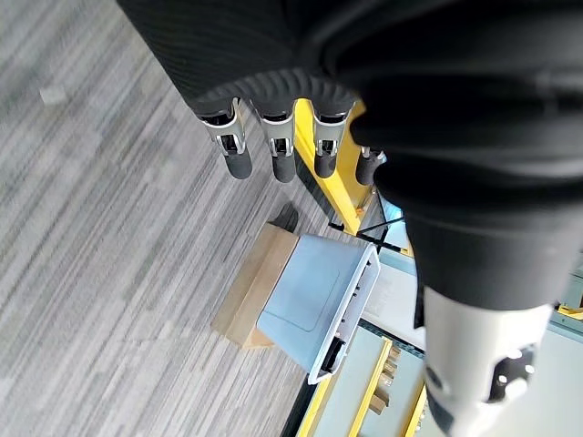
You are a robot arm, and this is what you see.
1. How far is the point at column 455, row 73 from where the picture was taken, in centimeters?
about 4.4 cm
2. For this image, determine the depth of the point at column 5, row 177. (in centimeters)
about 41.7 cm
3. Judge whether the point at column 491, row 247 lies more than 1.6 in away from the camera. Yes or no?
yes
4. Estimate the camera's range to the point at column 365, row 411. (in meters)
about 1.778 m
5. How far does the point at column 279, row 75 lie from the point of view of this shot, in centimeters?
about 7.3 cm
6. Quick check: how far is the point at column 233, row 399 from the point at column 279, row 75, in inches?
about 52.4 in
